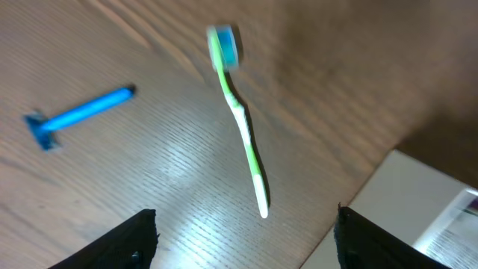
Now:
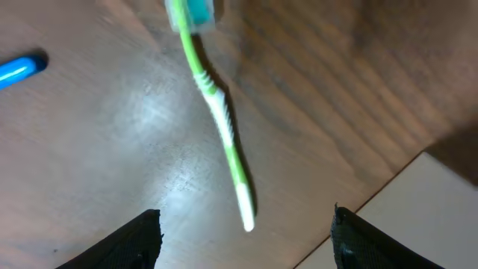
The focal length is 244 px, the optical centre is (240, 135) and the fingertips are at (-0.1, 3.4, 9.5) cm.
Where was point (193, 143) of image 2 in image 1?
[222, 147]
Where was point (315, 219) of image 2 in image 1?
[317, 210]
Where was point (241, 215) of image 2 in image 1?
[257, 202]
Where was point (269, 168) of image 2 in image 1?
[277, 163]
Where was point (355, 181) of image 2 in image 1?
[344, 175]
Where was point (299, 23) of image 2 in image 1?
[290, 63]
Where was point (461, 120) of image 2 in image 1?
[414, 123]
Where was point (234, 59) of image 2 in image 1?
[251, 86]
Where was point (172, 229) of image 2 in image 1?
[204, 220]
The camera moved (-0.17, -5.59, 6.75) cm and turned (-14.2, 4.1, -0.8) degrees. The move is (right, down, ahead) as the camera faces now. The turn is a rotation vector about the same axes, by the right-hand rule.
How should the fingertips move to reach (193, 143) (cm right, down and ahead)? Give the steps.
In image 1: (222, 147)
Lens distortion: small
With the camera's turn undone = (222, 147) rotated by (14.2, -4.1, 0.8) degrees = (204, 85)
Parallax in y = 85 − 143 = -58 px
Pixels from centre = 85 − 135 = -50 px
Depth = (focal length × move down − pixels from centre × move ahead) ÷ parallax = (244 × (-5.59) − (-50) × 6.75) ÷ (-58) = (-1363.96 − (-337.5)) ÷ (-58) = -1026.46 ÷ (-58) = 17.7 cm
Right of the camera = (x − centre x) × depth ÷ focal length = (193 − 240) × 17.7 ÷ 244 = -3.4 cm
Down from the camera = (y − centre y) × depth ÷ focal length = (143 − 135) × 17.7 ÷ 244 = 0.6 cm
Offset = (right, down, depth) − fingertips = (-3.4, 0.6, 17.7) − (-0.1, 3.4, 9.5) = (-3.3, -2.8, 8.2) cm
Between the fingers? no
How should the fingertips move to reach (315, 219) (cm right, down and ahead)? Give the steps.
In image 1: (317, 210)
Lens distortion: small
With the camera's turn undone = (317, 210) rotated by (14.2, -4.1, 0.8) degrees = (295, 147)
Parallax in y = 147 − 219 = -72 px
Pixels from centre = 147 − 135 = 12 px
Depth = (focal length × move down − pixels from centre × move ahead) ÷ parallax = (244 × (-5.59) − 12 × 6.75) ÷ (-72) = (-1363.96 − 81) ÷ (-72) = -1444.96 ÷ (-72) = 20.1 cm
Right of the camera = (x − centre x) × depth ÷ focal length = (315 − 240) × 20.1 ÷ 244 = 6.2 cm
Down from the camera = (y − centre y) × depth ÷ focal length = (219 − 135) × 20.1 ÷ 244 = 6.9 cm
Offset = (right, down, depth) − fingertips = (6.2, 6.9, 20.1) − (-0.1, 3.4, 9.5) = (6.3, 3.5, 10.6) cm
Between the fingers? no
